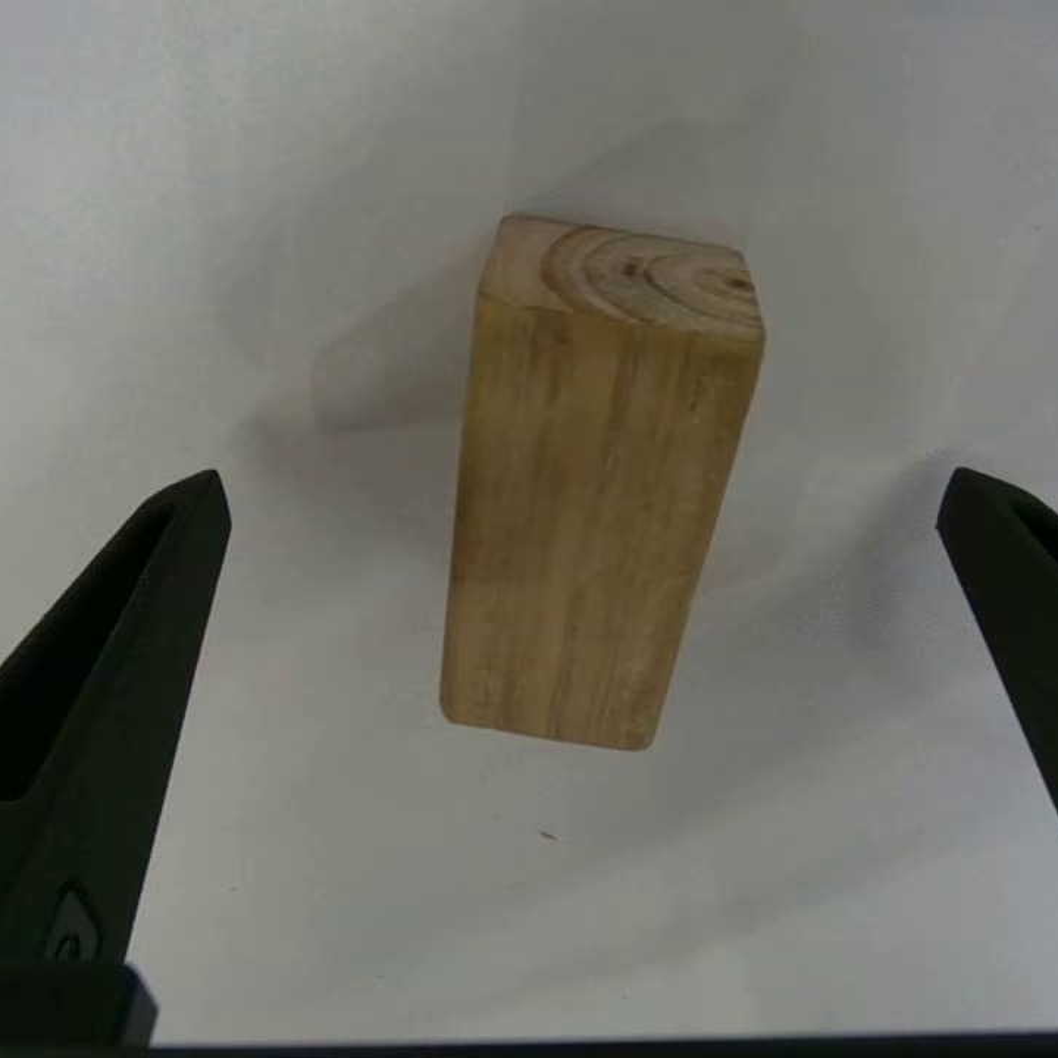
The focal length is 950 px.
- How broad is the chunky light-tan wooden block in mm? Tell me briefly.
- Around 28 mm, I'd say.
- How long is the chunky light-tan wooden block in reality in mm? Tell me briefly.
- 64 mm or so.
